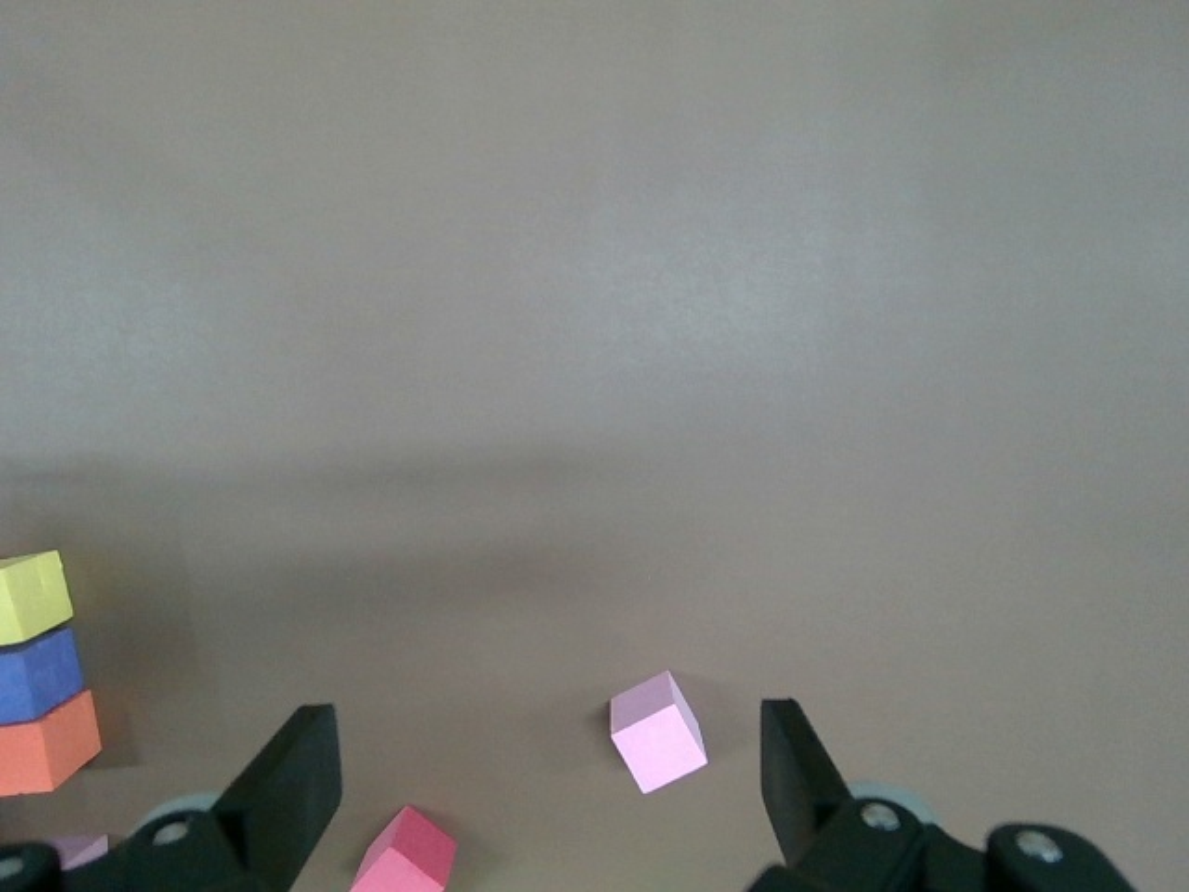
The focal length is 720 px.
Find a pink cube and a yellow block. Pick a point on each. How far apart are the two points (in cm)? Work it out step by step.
Pink cube: pixel (654, 725), depth ≈ 58.3 cm
Yellow block: pixel (34, 599), depth ≈ 59.5 cm
Gap in the image plane ≈ 52.7 cm
Depth gap = 59.5 − 58.3 = 1.2 cm
Straight-line distance = √(gap in the image plane² + depth gap²) = √(52.7² + 1.2²) = 52.7 cm
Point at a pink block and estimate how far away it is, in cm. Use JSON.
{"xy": [411, 855], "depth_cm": 60.8}
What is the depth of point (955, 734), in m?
0.647
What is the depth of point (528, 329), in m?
0.605
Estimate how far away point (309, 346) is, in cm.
60.7
